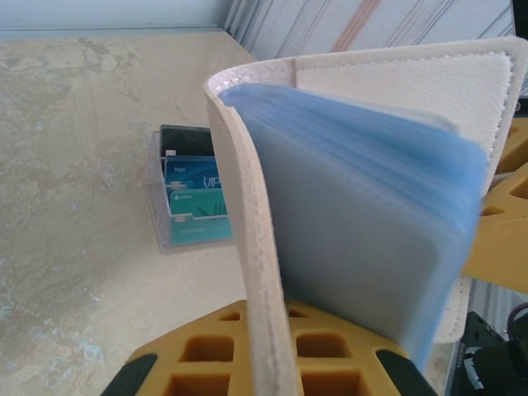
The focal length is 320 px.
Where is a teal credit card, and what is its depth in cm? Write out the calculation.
Location: (199, 210)
Opposite edges: (196, 189), (201, 241)
Apparent span = √((201 - 196)² + (241 - 189)²) = 52 px
Real span ≈ 5.8 cm
Distance = focal length · real span / apparent span = 320 · 5.8 / 52 = 35.7 cm
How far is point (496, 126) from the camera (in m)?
0.09
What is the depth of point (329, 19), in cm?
65.8
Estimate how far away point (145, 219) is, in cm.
35.2
